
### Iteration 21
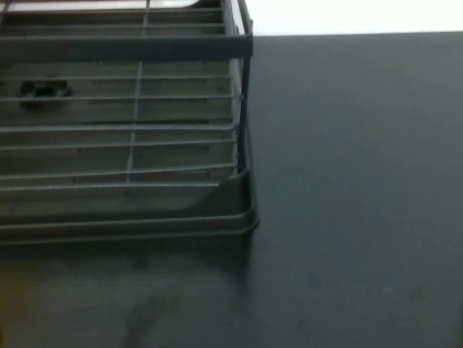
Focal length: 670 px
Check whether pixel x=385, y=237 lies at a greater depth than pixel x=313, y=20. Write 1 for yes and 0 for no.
0
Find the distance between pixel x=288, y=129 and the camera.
541 millimeters
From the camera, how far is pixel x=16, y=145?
507 millimeters
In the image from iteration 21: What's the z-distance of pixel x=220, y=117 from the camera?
541 millimeters

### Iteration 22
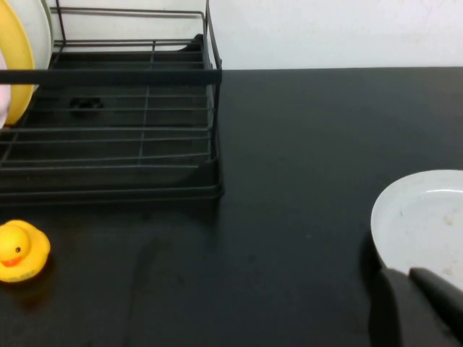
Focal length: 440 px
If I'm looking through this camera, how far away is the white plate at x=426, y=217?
431 millimeters
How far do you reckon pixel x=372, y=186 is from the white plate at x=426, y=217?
66 millimeters
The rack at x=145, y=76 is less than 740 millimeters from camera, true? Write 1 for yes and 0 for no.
1
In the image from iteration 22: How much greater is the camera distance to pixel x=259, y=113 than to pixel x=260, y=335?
238 millimeters
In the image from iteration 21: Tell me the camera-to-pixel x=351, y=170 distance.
499 millimeters
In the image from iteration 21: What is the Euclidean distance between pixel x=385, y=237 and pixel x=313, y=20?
340 millimeters
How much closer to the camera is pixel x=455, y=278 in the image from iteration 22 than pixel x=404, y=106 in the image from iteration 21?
191 millimeters
